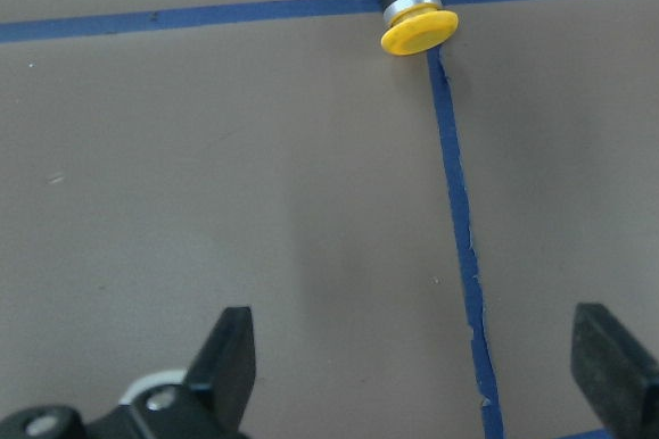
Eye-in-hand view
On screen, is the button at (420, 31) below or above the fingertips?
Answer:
above
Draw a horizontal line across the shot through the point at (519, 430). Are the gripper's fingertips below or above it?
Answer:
above
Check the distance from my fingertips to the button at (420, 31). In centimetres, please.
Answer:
14.3
